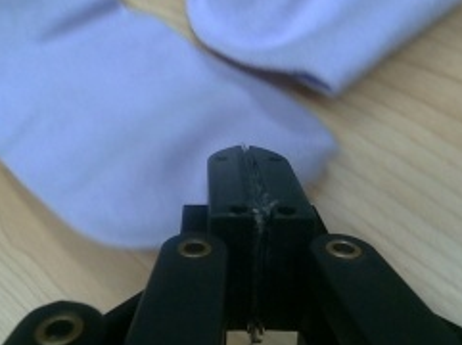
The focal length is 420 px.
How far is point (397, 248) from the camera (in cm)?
12.6
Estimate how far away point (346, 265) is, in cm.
6.7
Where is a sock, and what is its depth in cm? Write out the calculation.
Location: (102, 108)
Opposite edges: (44, 200), (167, 28)
Apparent size = √((167 - 44)² + (200 - 28)²) = 211 px
True size ≈ 8.1 cm
Distance from the camera = focal length × true size / apparent size = 420 × 8.1 / 211 = 16.1 cm
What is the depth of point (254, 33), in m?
0.16
